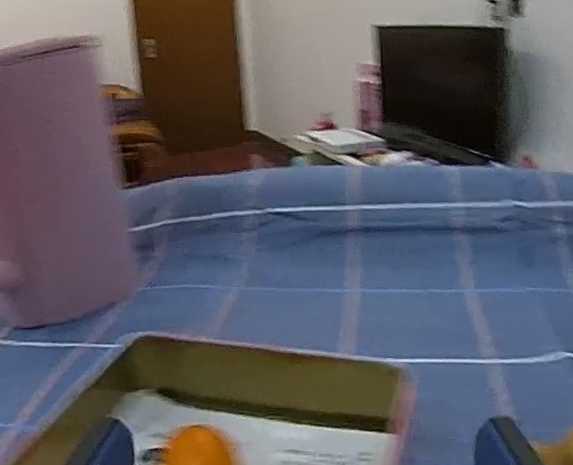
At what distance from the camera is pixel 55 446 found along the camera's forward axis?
21.6 centimetres

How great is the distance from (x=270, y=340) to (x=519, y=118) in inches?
64.06

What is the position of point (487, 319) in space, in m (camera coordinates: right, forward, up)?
(0.138, 0.346, -0.058)

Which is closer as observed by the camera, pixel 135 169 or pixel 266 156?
pixel 135 169

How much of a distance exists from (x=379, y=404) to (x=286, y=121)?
12.172ft

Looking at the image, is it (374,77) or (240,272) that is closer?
(240,272)

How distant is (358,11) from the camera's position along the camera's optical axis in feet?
8.431

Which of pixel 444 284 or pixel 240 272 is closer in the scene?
pixel 444 284

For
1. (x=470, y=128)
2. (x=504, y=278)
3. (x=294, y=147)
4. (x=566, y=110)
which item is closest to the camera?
(x=504, y=278)

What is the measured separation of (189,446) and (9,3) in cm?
436.7

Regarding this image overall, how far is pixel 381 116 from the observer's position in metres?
2.263

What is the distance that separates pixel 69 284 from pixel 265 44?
3.898m

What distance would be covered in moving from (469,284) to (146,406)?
25.2cm

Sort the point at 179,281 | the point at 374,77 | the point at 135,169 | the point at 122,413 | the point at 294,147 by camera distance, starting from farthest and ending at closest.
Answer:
the point at 294,147 > the point at 135,169 > the point at 374,77 > the point at 179,281 > the point at 122,413

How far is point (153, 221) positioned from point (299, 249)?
149 millimetres

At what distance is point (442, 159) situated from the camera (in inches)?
73.36

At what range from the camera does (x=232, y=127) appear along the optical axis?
4.528m

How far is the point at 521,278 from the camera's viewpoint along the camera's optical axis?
0.392 meters

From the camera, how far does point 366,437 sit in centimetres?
24.8

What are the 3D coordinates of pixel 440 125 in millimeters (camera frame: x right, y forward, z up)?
(559, 1882, 397)

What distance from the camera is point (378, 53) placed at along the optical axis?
84.72 inches

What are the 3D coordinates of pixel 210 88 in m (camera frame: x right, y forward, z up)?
(-0.638, 4.356, 1.213)

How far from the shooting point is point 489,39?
5.042ft
